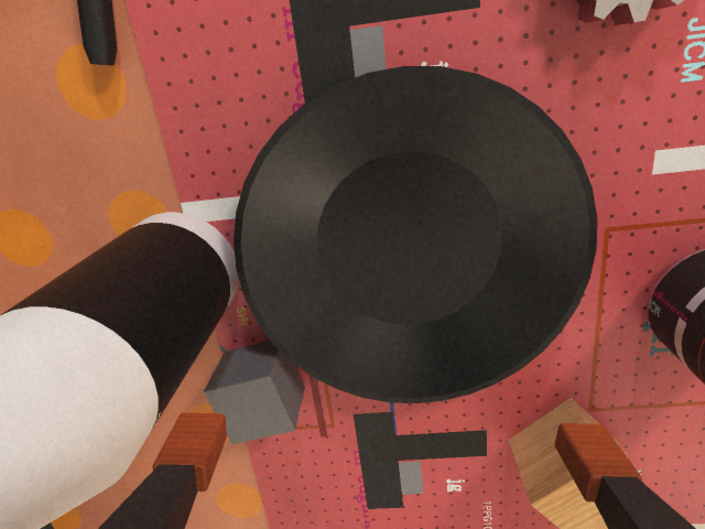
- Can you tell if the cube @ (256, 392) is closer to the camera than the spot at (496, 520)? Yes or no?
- Yes.
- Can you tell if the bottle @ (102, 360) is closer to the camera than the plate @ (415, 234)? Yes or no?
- Yes.
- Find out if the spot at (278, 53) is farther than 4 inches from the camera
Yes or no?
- Yes.
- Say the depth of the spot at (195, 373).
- 0.242 metres.
